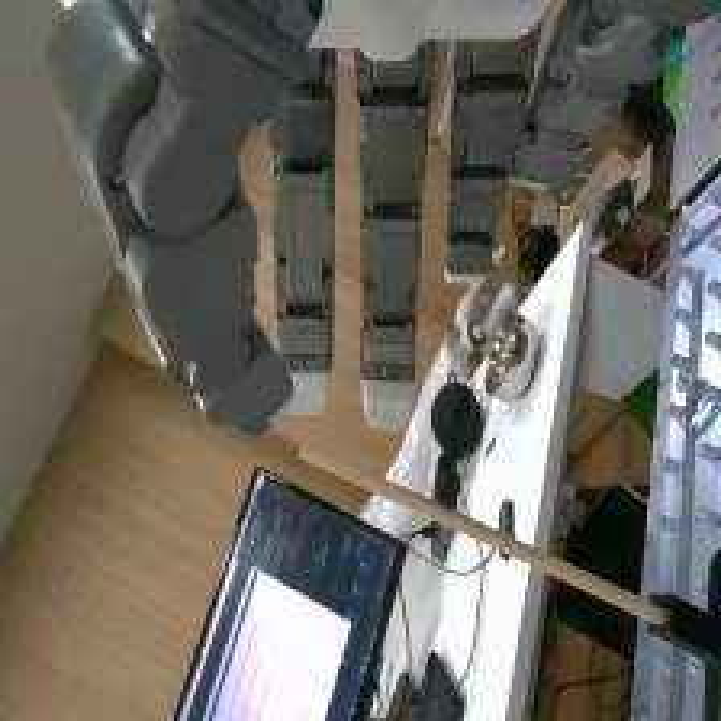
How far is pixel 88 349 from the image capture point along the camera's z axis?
2.591 metres

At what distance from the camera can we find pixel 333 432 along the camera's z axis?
8.058 ft

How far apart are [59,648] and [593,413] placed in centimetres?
273.1

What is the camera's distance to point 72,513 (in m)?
2.428

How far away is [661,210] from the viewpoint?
1800 mm

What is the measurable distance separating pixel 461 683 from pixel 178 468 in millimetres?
2321

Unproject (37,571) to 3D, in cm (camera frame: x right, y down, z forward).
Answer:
(-174.9, 85.3, 233.1)

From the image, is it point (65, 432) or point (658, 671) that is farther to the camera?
point (65, 432)

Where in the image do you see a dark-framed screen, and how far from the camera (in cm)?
(291, 539), 85.6 cm

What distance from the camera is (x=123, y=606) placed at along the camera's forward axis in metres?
2.335

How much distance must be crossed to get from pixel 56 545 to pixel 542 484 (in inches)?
106.94

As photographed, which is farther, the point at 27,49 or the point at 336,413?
the point at 336,413

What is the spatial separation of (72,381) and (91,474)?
42.1 cm

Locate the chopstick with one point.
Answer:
(481, 535)

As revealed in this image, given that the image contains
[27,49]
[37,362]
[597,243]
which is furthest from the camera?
[37,362]

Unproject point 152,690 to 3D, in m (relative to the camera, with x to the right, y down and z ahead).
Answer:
(-1.088, 1.281, 2.241)

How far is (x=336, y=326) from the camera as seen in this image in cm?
264.6

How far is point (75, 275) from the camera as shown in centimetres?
227.3

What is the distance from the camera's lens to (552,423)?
0.564 meters

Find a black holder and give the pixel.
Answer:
[693, 626]

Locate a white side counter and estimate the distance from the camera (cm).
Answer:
[545, 378], 62.8 cm
